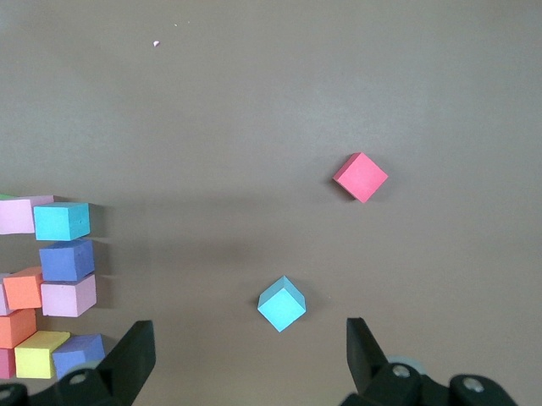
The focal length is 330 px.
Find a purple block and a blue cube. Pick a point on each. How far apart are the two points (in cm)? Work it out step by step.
Purple block: pixel (66, 260), depth: about 56.2 cm
Blue cube: pixel (281, 304), depth: about 56.3 cm
Gap across the image: about 37.9 cm
Depth gap = 56.3 - 56.2 = 0.1 cm
Straight-line distance = sqrt(gap across the image^2 + depth gap^2) = sqrt(37.9^2 + 0.1^2) = 37.9 cm
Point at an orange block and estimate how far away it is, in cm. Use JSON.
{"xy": [18, 326], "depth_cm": 60.3}
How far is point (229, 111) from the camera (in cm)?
57.7
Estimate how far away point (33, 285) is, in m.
0.563
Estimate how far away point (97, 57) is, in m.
0.572
